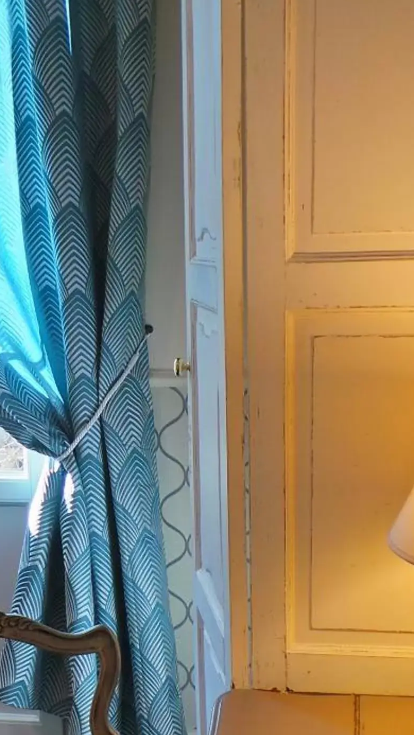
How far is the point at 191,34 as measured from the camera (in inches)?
74.9

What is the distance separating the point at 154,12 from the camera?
2543 mm

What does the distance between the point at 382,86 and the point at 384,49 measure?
0.14ft

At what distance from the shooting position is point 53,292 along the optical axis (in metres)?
2.58

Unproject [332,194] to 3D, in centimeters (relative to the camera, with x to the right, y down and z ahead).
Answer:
(16, -22, 143)

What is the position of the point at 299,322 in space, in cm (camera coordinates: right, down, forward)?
(13, -6, 145)

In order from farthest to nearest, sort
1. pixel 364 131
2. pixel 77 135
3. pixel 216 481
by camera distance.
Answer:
pixel 77 135 > pixel 216 481 > pixel 364 131

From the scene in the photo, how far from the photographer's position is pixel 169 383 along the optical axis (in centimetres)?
269

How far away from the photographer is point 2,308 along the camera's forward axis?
259 centimetres

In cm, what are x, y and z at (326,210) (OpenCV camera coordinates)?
(16, -20, 144)

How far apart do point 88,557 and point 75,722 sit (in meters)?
0.43

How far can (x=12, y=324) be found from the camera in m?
2.59

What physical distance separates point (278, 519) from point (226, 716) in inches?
11.4

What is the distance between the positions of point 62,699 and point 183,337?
977 millimetres

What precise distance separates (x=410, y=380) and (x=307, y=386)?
0.14m

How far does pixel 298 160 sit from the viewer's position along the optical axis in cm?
144

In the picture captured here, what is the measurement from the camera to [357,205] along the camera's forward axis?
143cm

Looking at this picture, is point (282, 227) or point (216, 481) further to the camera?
point (216, 481)

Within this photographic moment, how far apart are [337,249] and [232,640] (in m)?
0.59

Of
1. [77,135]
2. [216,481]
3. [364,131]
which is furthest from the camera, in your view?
[77,135]

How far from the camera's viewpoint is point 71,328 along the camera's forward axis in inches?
99.5

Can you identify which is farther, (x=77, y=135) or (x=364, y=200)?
(x=77, y=135)

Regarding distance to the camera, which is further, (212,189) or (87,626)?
(87,626)
